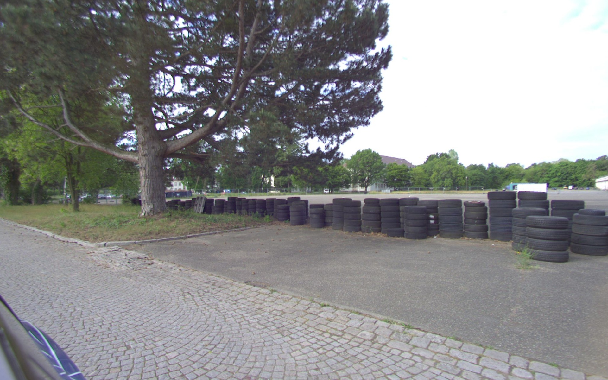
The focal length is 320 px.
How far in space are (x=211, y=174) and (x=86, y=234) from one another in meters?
9.67

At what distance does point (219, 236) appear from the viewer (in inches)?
426

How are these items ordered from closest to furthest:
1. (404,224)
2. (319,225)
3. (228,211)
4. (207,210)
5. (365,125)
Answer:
(404,224) < (319,225) < (365,125) < (228,211) < (207,210)

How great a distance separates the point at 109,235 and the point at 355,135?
33.5 feet

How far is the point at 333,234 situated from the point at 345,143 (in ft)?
16.5

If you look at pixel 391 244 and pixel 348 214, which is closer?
pixel 391 244

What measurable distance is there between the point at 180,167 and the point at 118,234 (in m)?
9.81

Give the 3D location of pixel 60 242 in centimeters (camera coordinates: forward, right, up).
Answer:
(1074, -811, -175)

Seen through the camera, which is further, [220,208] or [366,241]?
[220,208]

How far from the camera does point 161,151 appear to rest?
13.3 metres

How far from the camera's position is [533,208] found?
7.18 m

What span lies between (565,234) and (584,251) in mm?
1450

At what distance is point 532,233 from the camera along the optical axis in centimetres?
619

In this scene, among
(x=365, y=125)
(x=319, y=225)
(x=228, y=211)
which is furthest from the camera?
(x=228, y=211)

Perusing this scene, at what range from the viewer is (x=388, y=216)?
1030 centimetres

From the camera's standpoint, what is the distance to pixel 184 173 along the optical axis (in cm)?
2015

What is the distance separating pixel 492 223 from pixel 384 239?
287 centimetres

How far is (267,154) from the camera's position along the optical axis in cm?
936

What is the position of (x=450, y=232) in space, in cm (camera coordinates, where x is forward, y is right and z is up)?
(909, 434, -123)

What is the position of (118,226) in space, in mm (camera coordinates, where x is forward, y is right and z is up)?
(11183, -6397, -1310)

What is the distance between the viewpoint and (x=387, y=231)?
33.6 ft

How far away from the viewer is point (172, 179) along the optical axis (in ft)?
64.6
